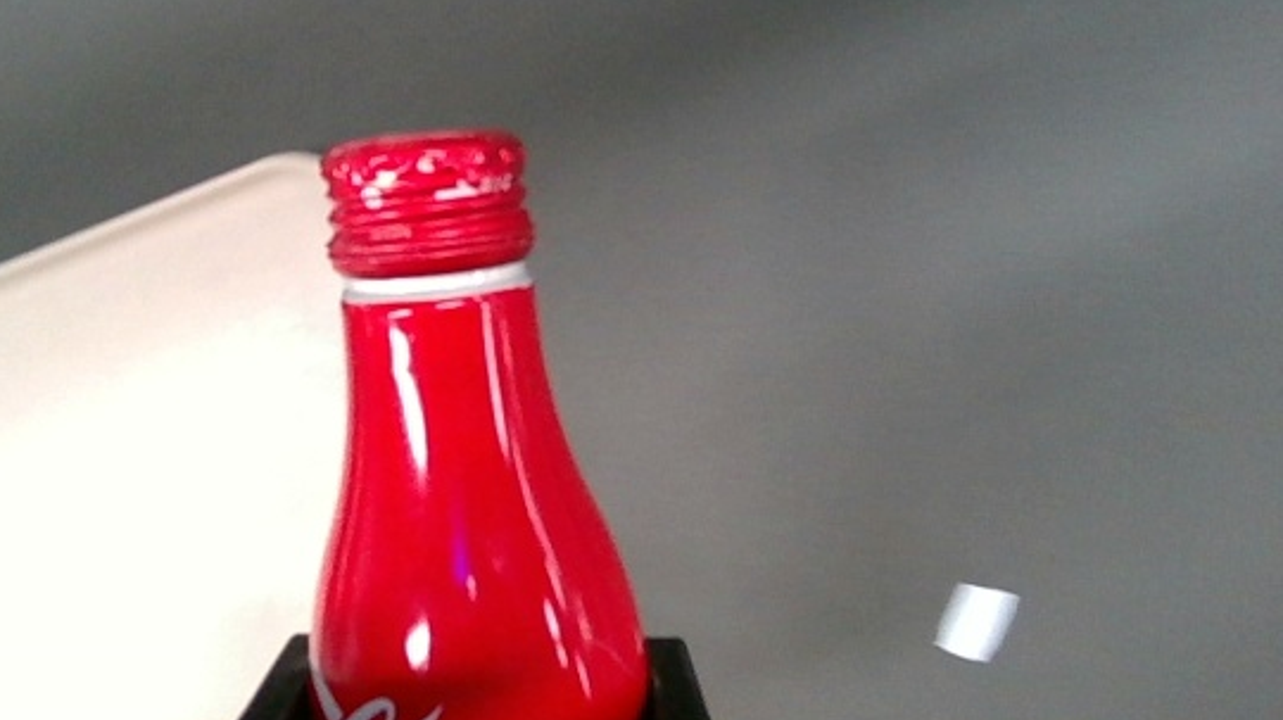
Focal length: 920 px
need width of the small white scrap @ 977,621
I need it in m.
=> The real width of the small white scrap @ 977,621 is roughly 0.025 m.
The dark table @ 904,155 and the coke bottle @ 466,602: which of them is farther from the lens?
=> Comparing how far the dark table @ 904,155 and the coke bottle @ 466,602 are from the camera, the farther is the dark table.
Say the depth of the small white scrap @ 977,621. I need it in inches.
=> The small white scrap @ 977,621 is at a depth of 13.6 in.
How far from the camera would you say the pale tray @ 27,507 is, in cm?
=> The pale tray @ 27,507 lies at roughly 35.4 cm from the camera.
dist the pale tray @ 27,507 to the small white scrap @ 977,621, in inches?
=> The 3D distance between the pale tray @ 27,507 and the small white scrap @ 977,621 comes to 14.5 in.
